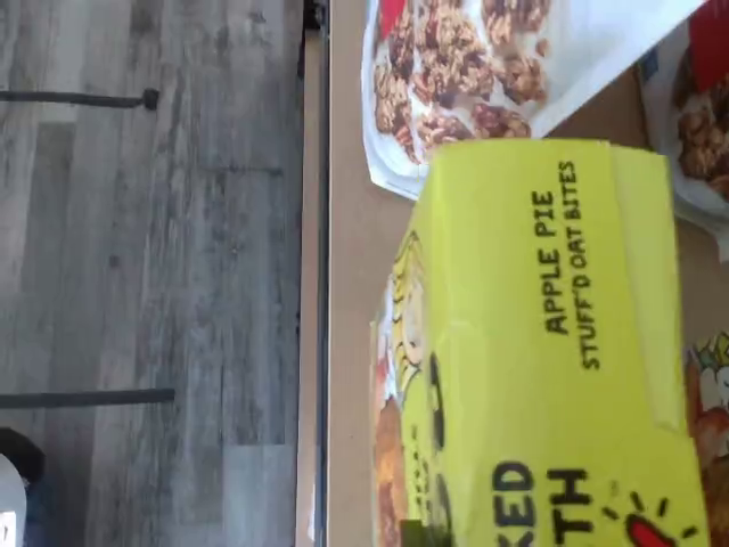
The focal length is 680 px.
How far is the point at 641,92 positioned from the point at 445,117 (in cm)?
13.7

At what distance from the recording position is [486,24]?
0.658ft

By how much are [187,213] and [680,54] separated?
859 mm

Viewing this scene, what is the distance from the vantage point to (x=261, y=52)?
1147 mm

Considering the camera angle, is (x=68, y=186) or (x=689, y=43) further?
(x=68, y=186)

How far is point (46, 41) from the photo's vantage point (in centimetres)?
110.6

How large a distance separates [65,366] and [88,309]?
0.09 m

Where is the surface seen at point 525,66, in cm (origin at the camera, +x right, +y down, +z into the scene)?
(4.3, -6.2, 19.5)

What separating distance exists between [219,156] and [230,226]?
0.12 m

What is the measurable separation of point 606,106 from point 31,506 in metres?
0.88

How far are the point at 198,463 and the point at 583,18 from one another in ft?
2.88

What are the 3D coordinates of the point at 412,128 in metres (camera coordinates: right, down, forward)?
(0.014, -0.058, 0.253)

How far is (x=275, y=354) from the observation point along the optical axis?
1.00 m

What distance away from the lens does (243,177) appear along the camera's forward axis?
107.6 centimetres

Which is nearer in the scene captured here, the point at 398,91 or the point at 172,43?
the point at 398,91

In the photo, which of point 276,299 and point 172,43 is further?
point 172,43

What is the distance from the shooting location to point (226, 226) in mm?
1048

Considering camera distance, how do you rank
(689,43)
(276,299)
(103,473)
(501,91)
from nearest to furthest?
(501,91) < (689,43) < (103,473) < (276,299)

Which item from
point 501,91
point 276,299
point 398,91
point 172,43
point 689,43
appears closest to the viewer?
point 501,91

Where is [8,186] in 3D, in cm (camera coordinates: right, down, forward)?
(-54.2, -14.8, 102.6)

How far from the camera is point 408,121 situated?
25.4 centimetres

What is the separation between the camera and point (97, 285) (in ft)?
3.27

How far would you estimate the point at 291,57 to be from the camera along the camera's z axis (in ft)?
3.78
